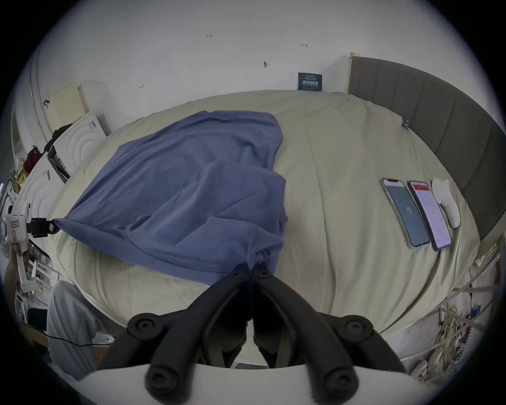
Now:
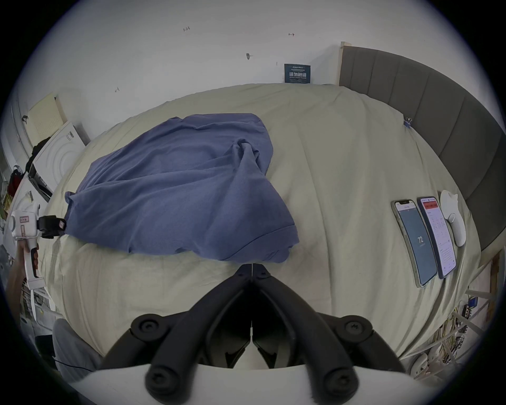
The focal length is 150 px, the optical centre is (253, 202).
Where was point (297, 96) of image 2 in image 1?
[307, 101]
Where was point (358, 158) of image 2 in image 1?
[352, 147]
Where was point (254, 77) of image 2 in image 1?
[270, 84]
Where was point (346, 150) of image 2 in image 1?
[343, 141]
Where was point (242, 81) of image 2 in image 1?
[259, 87]
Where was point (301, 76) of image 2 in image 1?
[313, 84]
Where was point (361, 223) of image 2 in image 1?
[351, 188]
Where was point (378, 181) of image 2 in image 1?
[368, 163]
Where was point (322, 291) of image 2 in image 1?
[318, 229]
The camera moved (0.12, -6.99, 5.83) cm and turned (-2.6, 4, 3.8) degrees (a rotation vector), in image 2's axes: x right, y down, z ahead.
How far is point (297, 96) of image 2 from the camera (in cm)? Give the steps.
Match in image 1: (307, 101)
Lens distortion: too large to triangulate
Depth by eye ≈ 43.0 cm
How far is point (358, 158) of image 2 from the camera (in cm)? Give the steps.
Match in image 1: (352, 147)
Lens distortion: too large to triangulate
Depth by eye ≈ 22.8 cm
